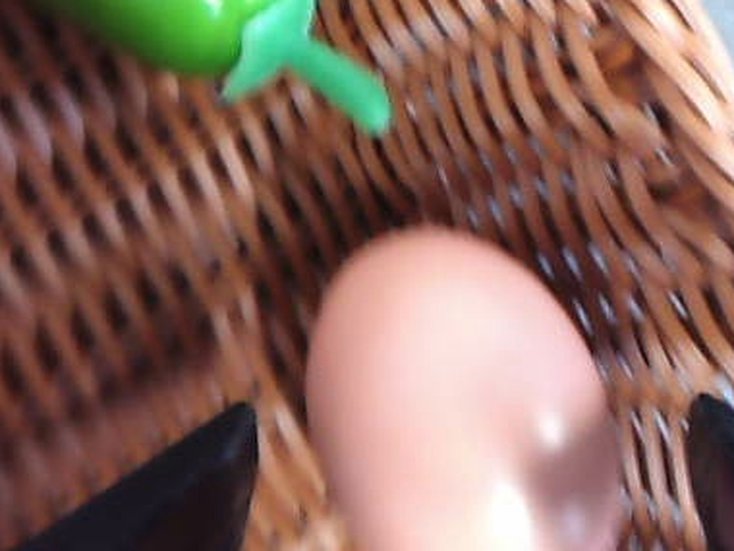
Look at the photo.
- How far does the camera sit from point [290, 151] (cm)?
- approximately 15.1 cm
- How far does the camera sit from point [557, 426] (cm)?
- approximately 12.2 cm
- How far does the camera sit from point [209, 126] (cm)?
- approximately 14.7 cm
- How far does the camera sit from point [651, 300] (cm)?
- approximately 13.2 cm
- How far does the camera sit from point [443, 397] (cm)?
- approximately 12.3 cm
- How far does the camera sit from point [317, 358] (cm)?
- approximately 13.4 cm
